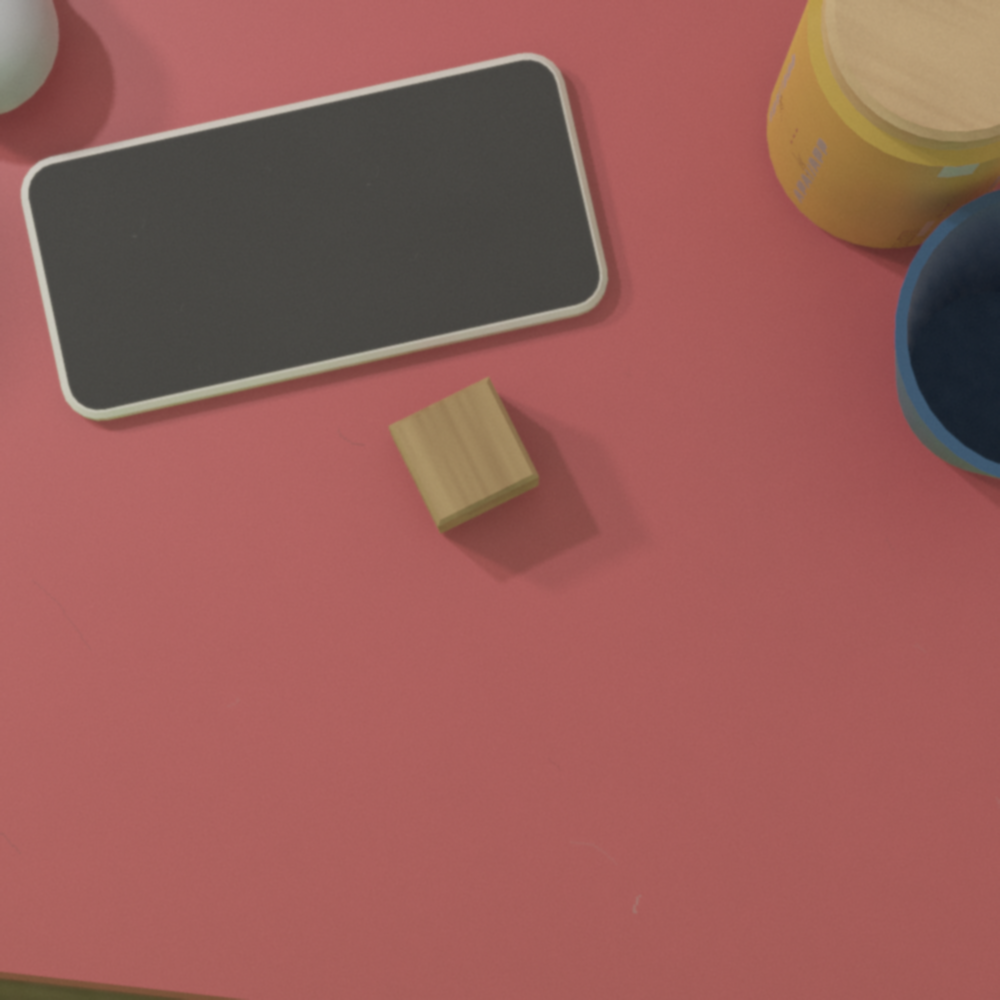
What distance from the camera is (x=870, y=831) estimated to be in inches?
35.80

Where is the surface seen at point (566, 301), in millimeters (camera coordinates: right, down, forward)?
(18, -54, 913)

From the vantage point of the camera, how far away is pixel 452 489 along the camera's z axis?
887mm

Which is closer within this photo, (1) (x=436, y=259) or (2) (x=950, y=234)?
(2) (x=950, y=234)

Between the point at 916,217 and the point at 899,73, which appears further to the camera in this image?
the point at 916,217

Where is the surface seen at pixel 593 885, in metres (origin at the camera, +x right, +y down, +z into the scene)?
(0.025, 0.104, 0.908)

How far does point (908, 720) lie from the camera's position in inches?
35.90

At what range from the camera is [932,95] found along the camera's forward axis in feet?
2.54

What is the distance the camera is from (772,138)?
0.91 meters

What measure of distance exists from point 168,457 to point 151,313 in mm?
39

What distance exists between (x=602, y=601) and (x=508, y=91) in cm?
14.1

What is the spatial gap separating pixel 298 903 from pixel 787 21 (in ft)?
0.90

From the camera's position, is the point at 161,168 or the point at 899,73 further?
the point at 161,168

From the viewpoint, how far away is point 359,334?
91.2 cm

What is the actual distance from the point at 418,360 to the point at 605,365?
0.167ft

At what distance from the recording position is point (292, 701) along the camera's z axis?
0.91m

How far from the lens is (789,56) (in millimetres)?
851
